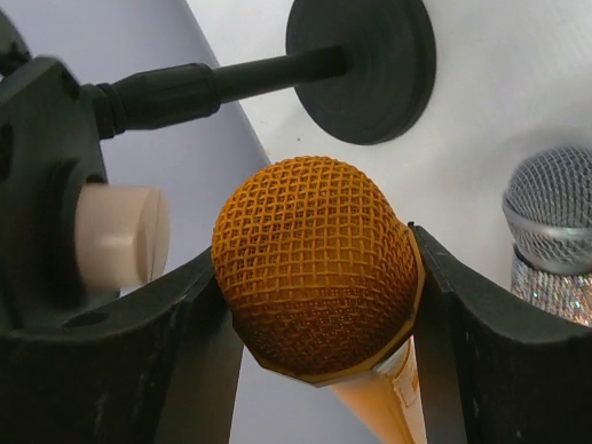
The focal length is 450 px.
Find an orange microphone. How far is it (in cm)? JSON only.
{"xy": [320, 272], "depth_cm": 9.6}
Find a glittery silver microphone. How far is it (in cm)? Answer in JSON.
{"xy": [567, 206], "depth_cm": 17.6}
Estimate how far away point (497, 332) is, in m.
0.060
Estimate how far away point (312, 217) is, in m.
0.101
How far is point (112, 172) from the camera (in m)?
0.352
